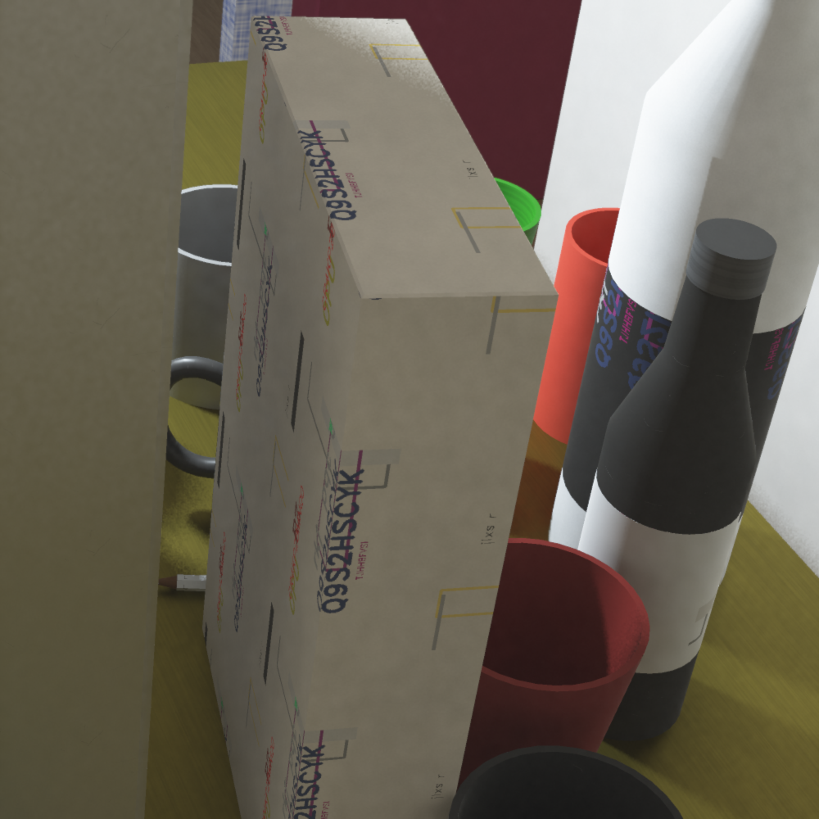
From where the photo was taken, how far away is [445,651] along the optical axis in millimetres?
558

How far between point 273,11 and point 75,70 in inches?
85.96

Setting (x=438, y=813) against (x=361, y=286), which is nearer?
(x=361, y=286)

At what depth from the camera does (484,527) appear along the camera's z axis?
53.0cm

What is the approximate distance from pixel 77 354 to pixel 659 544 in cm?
29.4

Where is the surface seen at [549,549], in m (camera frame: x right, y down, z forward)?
(0.056, 0.055, 0.700)

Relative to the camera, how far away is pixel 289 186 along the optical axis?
55.8 cm

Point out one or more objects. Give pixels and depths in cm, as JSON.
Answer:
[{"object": "bottle", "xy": [682, 468], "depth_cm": 67.3}]

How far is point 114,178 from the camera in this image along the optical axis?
0.45 meters

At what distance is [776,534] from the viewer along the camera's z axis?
88.6 centimetres

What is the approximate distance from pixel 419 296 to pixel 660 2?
2.823ft

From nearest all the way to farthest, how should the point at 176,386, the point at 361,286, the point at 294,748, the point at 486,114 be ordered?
the point at 361,286 → the point at 294,748 → the point at 176,386 → the point at 486,114

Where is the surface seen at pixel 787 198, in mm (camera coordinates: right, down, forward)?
(151, -84, 703)

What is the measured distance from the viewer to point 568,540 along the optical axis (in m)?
0.83

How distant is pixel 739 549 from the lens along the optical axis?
0.87m

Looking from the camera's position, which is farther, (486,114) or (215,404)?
(486,114)

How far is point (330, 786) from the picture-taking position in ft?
1.91

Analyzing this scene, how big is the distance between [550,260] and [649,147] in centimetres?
75.5
